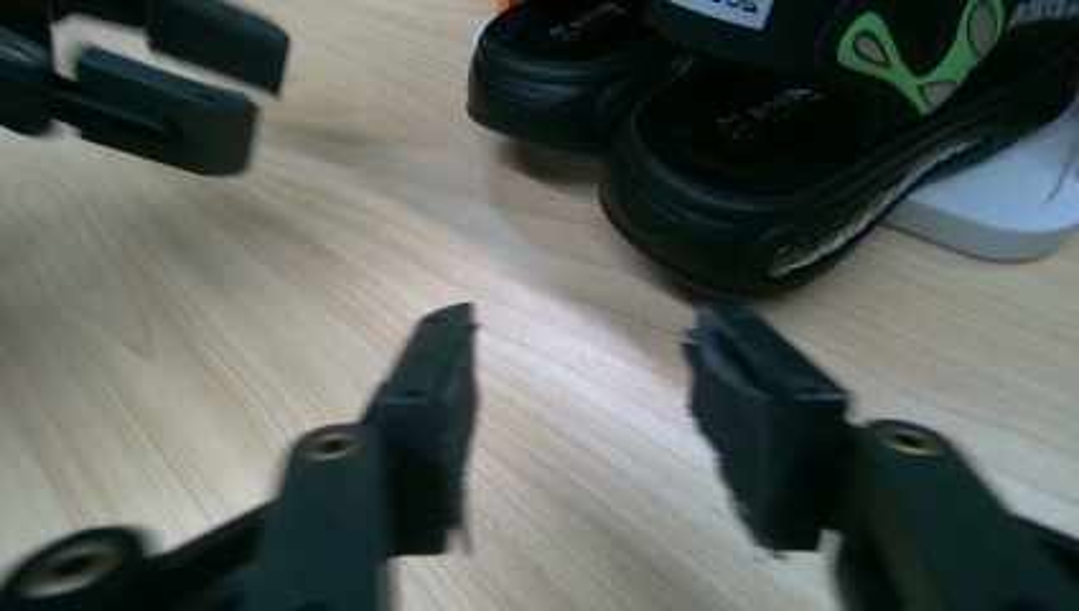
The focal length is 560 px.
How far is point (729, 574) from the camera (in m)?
0.128
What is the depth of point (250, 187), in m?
0.239
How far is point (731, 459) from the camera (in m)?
0.084
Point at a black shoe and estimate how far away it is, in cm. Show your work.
Position in the image: (571, 59)
Edge pixels: (469, 76), (662, 76)
Size in the image = 662 - 469 = 193 px
True size ~ 6.7 cm
Distance = focal length * true size / size in the image = 560 * 6.7 / 193 = 19.4 cm
